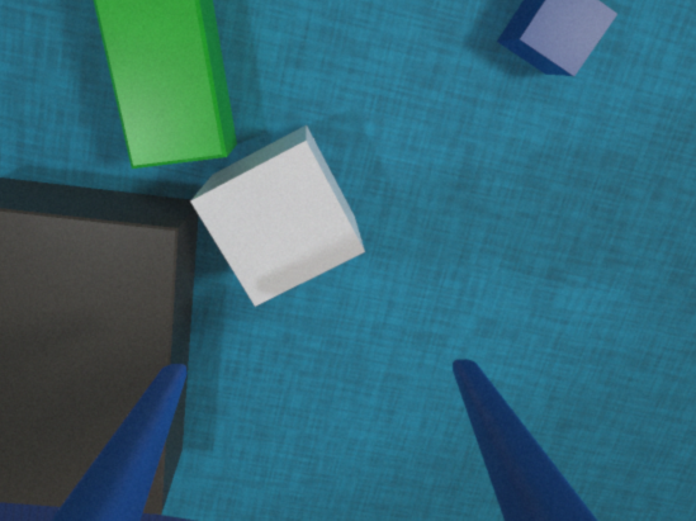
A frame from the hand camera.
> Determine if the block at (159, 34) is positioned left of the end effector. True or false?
true
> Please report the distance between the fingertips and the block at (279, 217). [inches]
around 2.1 inches
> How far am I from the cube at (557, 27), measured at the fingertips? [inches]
around 5.2 inches
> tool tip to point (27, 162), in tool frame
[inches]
left 4.4 inches, then up 1.3 inches, then forward 3.4 inches
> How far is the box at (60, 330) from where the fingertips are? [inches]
around 4.0 inches
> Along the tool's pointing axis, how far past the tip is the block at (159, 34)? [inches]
around 2.3 inches
